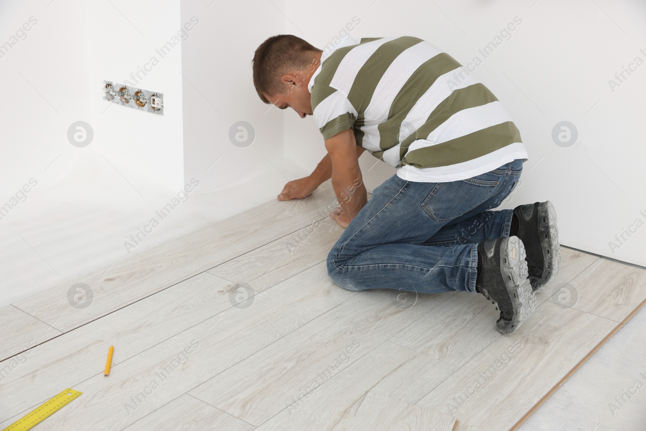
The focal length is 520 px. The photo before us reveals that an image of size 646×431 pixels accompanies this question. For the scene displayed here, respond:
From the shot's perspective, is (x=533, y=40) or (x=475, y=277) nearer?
(x=475, y=277)

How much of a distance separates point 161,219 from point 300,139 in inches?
26.1

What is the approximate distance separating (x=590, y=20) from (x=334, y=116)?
2.45 feet

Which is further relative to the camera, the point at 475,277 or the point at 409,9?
the point at 409,9

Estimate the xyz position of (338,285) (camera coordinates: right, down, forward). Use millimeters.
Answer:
(40, 183, 1364)

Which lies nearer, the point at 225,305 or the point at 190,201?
the point at 225,305

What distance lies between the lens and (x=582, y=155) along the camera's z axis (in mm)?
1495

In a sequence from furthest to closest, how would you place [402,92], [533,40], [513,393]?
[533,40] > [402,92] > [513,393]

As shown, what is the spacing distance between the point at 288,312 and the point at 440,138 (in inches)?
21.2

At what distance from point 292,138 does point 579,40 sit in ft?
3.56

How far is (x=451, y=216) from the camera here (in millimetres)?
1239

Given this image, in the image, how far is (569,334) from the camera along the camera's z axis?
1.19m

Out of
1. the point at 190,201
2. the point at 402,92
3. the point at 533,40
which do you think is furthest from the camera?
the point at 190,201

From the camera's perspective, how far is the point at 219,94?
1.83 meters

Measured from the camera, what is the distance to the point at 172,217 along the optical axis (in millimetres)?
1717

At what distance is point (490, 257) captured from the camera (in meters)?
1.10

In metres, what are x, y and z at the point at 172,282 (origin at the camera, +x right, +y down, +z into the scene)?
(-0.39, 0.17, 1.35)

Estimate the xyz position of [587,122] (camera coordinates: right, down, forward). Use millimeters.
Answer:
(742, -261, 1464)

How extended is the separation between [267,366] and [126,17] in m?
1.31

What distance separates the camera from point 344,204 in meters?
1.46

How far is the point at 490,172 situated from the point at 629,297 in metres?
0.55

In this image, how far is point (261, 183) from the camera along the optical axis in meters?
1.98

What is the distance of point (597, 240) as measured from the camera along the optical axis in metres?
1.54
